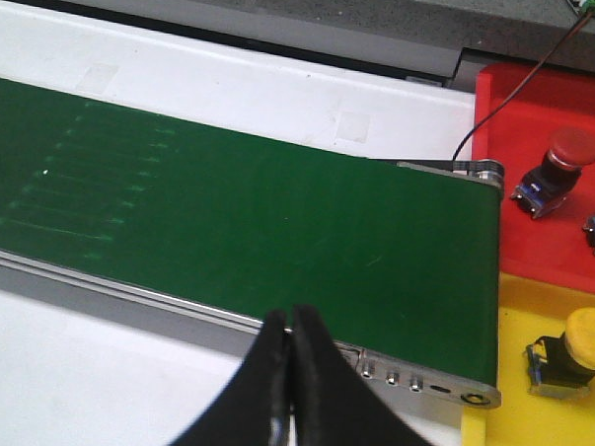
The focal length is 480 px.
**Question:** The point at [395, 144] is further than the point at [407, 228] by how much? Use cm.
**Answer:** It's 14.2 centimetres deeper.

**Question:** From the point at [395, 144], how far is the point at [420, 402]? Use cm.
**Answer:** 24.0 centimetres

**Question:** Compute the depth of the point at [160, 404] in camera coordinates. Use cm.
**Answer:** Somewhere near 32.6 centimetres.

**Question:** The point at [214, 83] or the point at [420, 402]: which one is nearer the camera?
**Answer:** The point at [420, 402] is nearer the lens.

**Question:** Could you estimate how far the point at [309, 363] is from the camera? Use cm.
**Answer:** Maybe 8.8 centimetres.

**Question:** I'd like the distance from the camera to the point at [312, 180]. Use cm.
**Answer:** I'd estimate 35.1 centimetres.

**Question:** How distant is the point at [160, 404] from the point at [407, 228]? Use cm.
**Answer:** About 20.2 centimetres apart.

